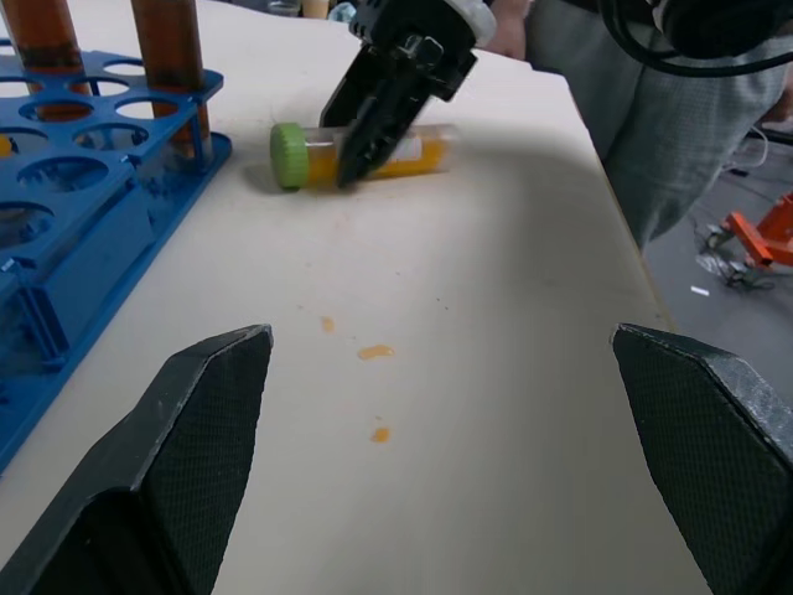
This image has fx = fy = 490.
To reach where the blue rack at (97, 189) sits, must the green cap at (288, 136) move closer to the camera or farther from the camera?
closer
Quick one: in the image, is the brown tube right of the green cap at (288, 136) or left of it?
left
To bring the blue rack at (97, 189) to the green cap at (288, 136), is the motion to the right or to the left in the image?
right
Image-space vertical direction needed to move the brown tube onto the blue rack at (97, 189): up or down?
down
The brown tube doesn't move. Which direction in the frame, up or down, does the green cap at (288, 136) have to travel to reach it?
up
